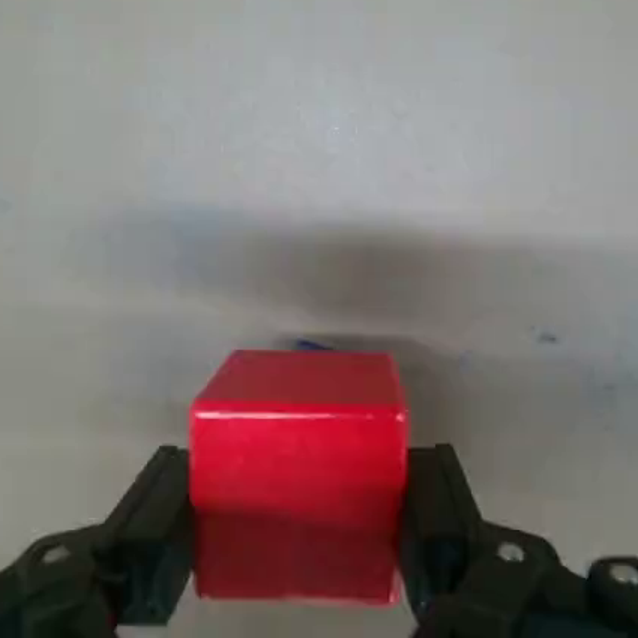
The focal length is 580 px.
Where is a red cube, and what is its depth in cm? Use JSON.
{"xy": [297, 470], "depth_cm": 12.1}
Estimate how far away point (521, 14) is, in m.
0.210
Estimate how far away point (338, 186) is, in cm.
22.2
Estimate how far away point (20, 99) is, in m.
0.222
